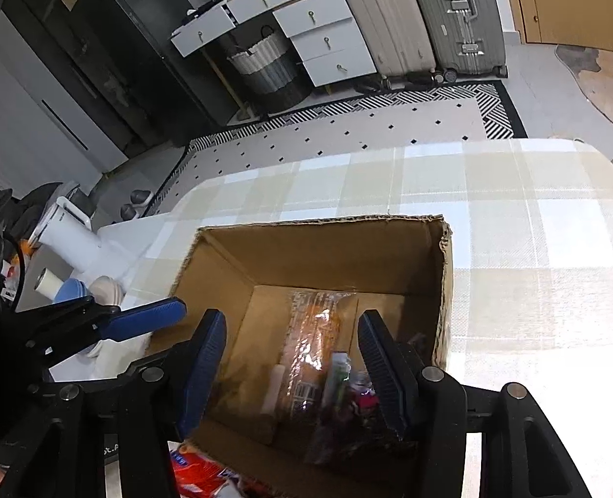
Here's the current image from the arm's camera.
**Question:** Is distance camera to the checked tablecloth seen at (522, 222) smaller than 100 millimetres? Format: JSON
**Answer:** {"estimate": false}

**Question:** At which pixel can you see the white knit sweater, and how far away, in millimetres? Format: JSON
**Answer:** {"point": null, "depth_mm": null}

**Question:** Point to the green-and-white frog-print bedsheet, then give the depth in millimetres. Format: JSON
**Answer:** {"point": null, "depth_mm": null}

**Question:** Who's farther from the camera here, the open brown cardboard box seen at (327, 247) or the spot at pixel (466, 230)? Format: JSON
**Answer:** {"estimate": "spot at pixel (466, 230)"}

